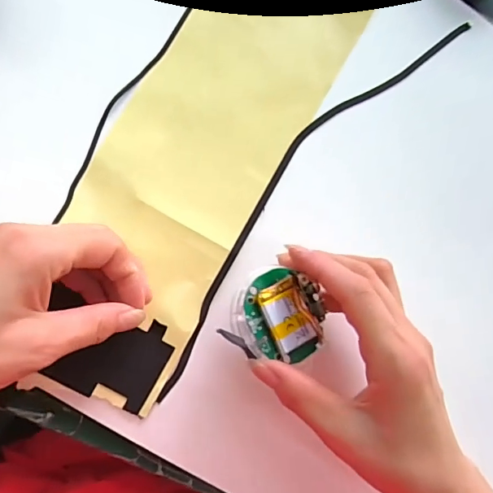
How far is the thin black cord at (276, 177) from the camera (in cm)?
30.7
